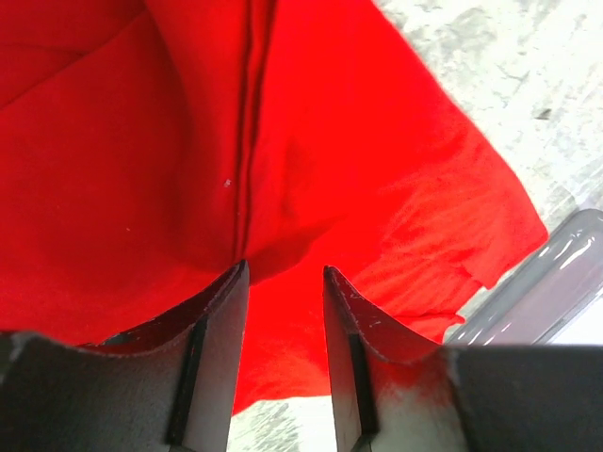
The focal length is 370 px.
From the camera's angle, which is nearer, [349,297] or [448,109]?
[349,297]

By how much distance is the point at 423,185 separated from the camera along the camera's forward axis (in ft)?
0.717

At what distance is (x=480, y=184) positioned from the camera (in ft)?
0.846

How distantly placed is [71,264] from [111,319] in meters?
0.033

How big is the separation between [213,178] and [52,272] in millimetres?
63

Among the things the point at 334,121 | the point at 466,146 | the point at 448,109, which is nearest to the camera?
the point at 334,121

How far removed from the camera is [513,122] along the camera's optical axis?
0.250m

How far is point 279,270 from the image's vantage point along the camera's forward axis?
0.184 metres

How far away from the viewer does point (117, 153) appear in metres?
0.113

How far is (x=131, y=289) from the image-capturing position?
0.144m

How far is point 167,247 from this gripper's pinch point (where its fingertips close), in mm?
47

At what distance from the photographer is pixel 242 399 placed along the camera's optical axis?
0.252 m

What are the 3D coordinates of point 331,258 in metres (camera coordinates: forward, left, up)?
(0.203, -0.017, -0.017)

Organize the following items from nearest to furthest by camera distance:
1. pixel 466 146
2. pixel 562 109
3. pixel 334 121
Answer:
pixel 334 121
pixel 466 146
pixel 562 109

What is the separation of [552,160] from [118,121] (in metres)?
0.373

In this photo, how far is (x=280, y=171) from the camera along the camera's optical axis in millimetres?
149

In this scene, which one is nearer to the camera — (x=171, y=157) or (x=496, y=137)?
(x=171, y=157)

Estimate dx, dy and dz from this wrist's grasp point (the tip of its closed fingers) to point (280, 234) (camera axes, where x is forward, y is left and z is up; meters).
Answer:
(0.022, 0.003, 0.015)

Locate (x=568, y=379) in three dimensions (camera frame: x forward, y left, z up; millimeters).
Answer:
(31, -23, -13)

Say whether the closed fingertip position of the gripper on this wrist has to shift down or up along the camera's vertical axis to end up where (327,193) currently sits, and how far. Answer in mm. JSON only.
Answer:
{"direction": "up", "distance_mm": 34}

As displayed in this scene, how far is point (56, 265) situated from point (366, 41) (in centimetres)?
13.4

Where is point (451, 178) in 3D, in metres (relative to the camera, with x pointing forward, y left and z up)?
(0.231, -0.095, 0.031)

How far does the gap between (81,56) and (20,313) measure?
0.089m

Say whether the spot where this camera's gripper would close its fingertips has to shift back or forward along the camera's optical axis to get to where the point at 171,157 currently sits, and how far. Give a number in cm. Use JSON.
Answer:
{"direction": "back", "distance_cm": 2.6}

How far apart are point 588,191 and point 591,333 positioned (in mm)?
384

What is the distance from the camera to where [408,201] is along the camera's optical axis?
22.0 cm

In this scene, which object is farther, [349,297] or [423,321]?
[423,321]
